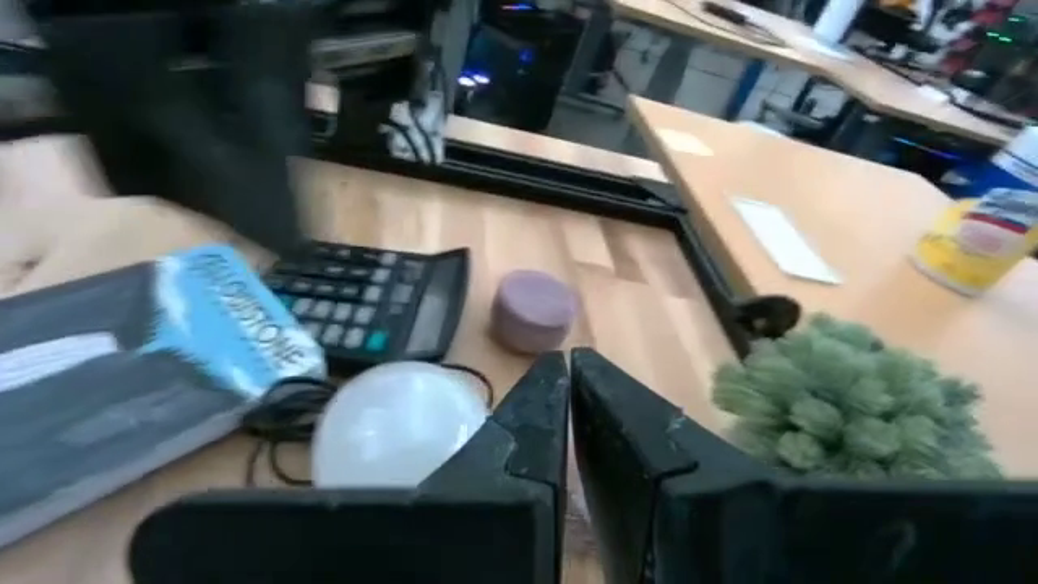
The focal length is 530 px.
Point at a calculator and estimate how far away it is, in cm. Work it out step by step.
Location: (373, 299)
Edges: (289, 307), (459, 314)
Size in the image = √((459 − 289)² + (314 − 307)²) = 170 px
Physical size ≈ 11.2 cm
Depth = focal length × physical size ÷ size in the image = 530 × 11.2 ÷ 170 = 34.9 cm
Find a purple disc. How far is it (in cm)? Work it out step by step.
Location: (536, 300)
Edges: (493, 302), (572, 322)
Size in the image = √((572 − 493)² + (322 − 302)²) = 81 px
Physical size ≈ 5.9 cm
Depth = focal length × physical size ÷ size in the image = 530 × 5.9 ÷ 81 = 38.6 cm
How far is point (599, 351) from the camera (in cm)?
42.8
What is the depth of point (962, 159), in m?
2.35
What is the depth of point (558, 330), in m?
0.38
